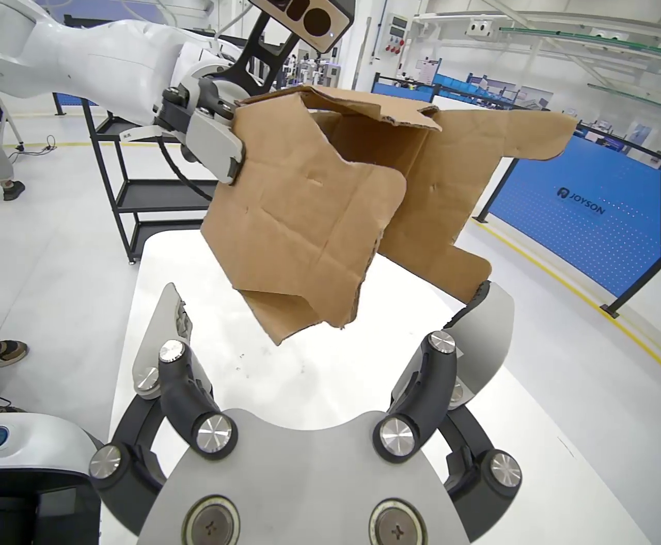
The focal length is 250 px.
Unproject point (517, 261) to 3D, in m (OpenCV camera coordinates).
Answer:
(1.907, -0.097, 2.172)

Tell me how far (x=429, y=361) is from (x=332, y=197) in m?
0.059

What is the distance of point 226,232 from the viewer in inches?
5.03

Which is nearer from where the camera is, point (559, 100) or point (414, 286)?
point (414, 286)

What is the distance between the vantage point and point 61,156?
2303mm

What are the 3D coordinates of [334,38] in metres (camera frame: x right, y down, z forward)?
(0.017, -0.163, 0.163)

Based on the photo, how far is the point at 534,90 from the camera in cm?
329.4

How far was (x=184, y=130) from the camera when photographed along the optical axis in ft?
0.462

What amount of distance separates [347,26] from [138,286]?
1.519ft

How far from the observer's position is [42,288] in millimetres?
1165

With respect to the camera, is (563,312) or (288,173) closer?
(288,173)

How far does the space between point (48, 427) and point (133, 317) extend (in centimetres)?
39.5

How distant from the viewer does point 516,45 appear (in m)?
3.325

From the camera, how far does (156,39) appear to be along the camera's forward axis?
23.7 centimetres

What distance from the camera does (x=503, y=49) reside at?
348.2 cm

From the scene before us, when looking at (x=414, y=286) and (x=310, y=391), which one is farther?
(x=414, y=286)

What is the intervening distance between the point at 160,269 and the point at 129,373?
0.201 meters
